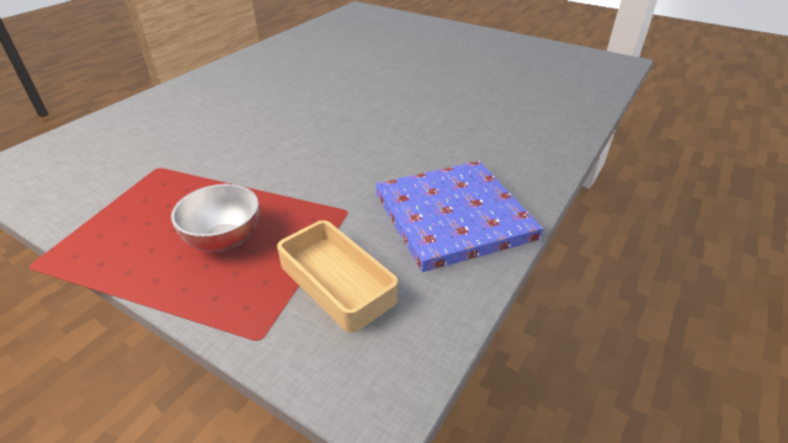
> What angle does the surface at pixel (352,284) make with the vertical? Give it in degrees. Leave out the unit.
90
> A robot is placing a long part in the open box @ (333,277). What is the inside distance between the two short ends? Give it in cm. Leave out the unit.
15.3
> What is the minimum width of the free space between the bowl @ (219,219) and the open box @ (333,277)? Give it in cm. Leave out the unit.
4.7
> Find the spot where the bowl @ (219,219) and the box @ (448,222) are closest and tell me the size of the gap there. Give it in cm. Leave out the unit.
18.8
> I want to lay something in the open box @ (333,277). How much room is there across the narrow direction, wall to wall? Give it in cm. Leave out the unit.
7.2
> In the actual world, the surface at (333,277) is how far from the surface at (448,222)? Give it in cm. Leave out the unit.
18.7
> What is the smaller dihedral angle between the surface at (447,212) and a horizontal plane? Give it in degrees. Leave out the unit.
0
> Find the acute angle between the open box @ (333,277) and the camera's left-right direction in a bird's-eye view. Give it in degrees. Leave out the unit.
48
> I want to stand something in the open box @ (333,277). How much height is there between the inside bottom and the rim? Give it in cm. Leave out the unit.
3.1
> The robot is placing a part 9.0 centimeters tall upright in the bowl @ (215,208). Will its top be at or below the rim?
no
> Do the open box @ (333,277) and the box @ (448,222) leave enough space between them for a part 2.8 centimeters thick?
yes
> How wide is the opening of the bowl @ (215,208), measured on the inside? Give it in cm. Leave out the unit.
10.8
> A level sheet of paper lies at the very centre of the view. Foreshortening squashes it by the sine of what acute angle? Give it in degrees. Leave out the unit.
40
